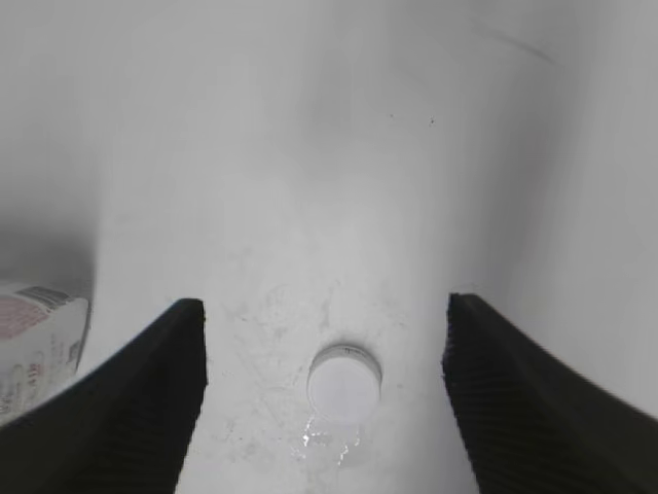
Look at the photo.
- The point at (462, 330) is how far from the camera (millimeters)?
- 107 millimeters
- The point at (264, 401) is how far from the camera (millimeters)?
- 283 millimeters
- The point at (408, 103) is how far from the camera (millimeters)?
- 237 millimeters
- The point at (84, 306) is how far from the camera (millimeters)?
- 274 millimeters
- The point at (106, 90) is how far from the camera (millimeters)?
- 248 millimeters
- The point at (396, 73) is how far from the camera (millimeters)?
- 234 millimeters
